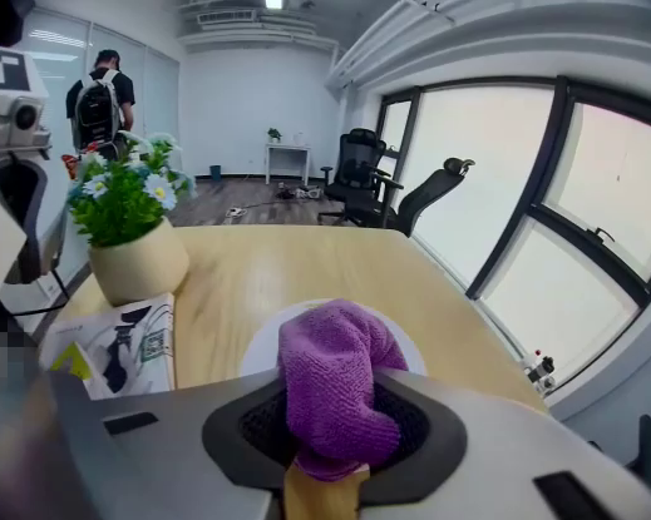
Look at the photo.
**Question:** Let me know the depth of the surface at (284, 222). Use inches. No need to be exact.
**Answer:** It's 86 in away.

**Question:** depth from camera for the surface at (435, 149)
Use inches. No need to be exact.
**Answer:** Its depth is about 67 in.

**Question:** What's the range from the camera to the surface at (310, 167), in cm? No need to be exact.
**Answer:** The camera is 371 cm from the surface at (310, 167).

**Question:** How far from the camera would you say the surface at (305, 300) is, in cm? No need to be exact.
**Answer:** Somewhere near 22 cm.

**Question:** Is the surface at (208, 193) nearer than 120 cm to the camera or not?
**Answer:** no

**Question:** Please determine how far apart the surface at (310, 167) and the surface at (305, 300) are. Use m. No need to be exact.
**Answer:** approx 4.01 m

